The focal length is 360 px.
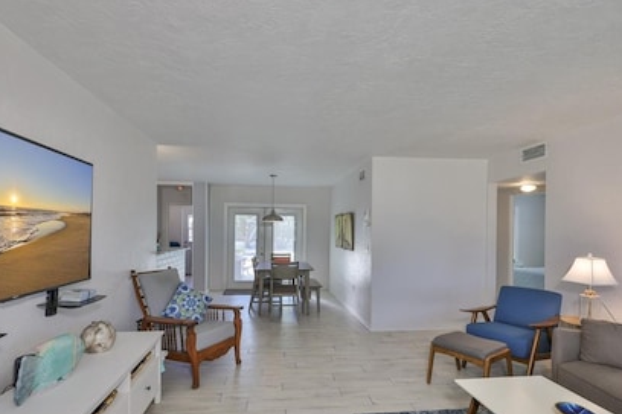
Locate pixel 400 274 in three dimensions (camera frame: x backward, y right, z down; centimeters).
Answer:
(-486, 123, 96)

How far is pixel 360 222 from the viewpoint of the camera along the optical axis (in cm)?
552

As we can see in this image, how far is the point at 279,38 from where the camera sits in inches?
77.8

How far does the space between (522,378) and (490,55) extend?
208cm

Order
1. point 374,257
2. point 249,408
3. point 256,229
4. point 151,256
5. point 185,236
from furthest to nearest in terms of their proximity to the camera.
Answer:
point 185,236 > point 256,229 > point 374,257 > point 151,256 > point 249,408

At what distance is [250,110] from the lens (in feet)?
10.1

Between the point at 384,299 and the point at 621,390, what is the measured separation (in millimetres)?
2837

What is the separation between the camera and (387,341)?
170 inches

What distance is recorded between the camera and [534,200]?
32.9ft

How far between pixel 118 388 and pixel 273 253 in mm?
6087

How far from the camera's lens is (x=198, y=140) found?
4.12 meters

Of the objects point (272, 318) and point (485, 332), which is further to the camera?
point (272, 318)

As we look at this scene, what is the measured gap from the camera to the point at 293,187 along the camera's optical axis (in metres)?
8.27

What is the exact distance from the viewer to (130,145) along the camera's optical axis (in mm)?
3449

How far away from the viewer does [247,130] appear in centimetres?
368

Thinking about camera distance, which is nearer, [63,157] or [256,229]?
[63,157]

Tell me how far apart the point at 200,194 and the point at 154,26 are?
20.5ft

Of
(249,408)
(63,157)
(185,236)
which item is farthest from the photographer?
(185,236)

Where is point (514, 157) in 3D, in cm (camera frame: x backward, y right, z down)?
(-453, 254, -59)

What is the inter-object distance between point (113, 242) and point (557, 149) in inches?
176

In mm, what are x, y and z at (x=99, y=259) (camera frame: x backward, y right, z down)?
(-2791, -1663, 429)

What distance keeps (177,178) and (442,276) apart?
535 centimetres

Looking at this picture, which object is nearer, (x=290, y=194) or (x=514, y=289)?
(x=514, y=289)
